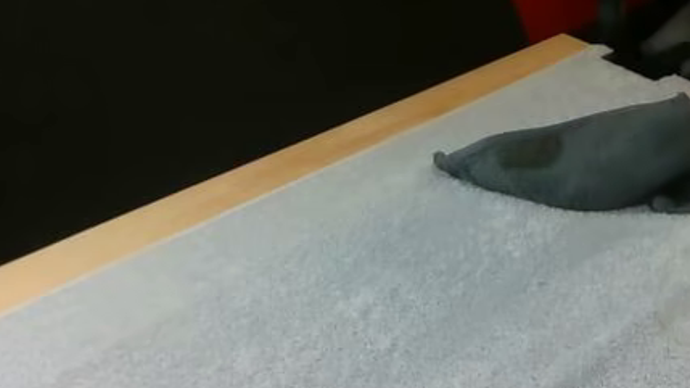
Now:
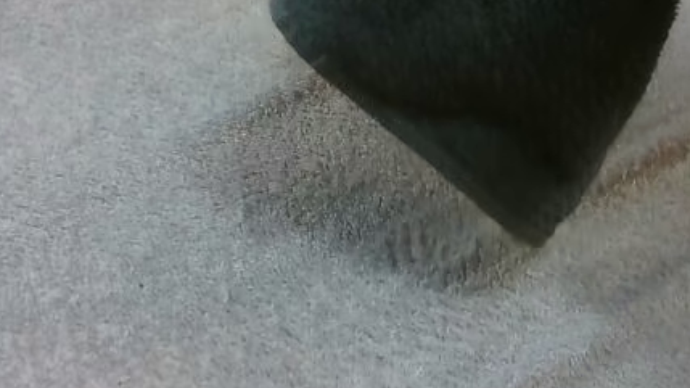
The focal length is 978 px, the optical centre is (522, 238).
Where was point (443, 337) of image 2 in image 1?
out of view
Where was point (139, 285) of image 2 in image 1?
out of view
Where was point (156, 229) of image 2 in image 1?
out of view
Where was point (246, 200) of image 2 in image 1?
out of view
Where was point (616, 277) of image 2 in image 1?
out of view
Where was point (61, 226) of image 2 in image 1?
out of view
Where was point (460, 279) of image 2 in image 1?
out of view
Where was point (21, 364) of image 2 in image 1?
out of view
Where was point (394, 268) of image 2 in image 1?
out of view
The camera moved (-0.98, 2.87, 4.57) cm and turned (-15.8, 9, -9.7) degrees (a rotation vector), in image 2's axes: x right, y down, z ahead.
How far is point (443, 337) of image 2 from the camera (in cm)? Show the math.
Same point in image 1: out of view, so can't triangulate
Depth by eye ≈ 37.3 cm
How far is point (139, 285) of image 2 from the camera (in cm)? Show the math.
Same point in image 1: out of view, so can't triangulate
Depth by eye ≈ 36.0 cm
